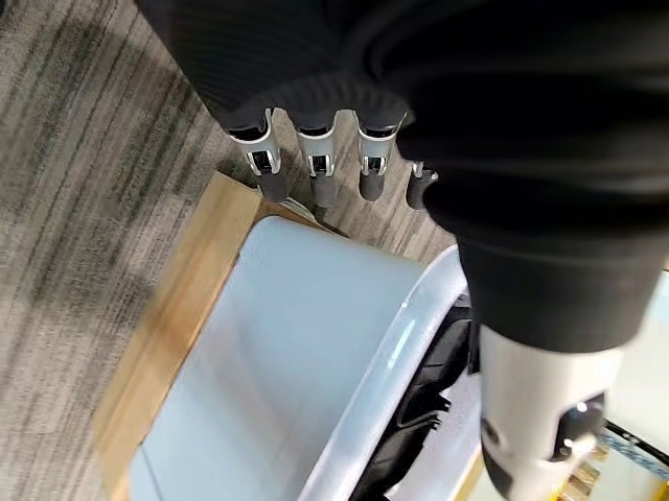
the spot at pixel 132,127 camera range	16.0 in
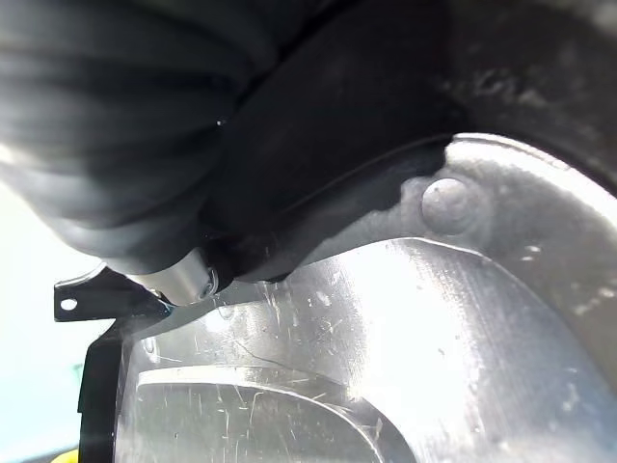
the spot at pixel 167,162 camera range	2.4 in
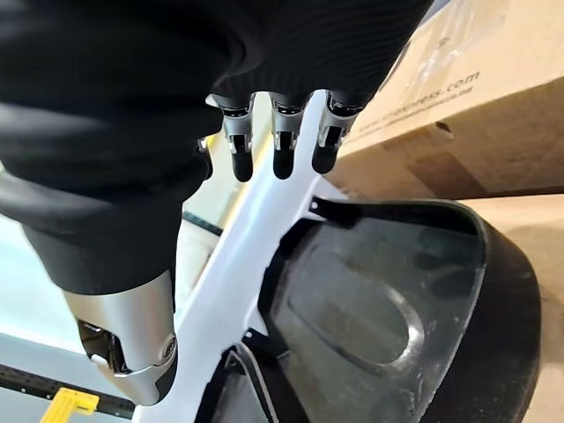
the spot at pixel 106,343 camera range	3.0 in
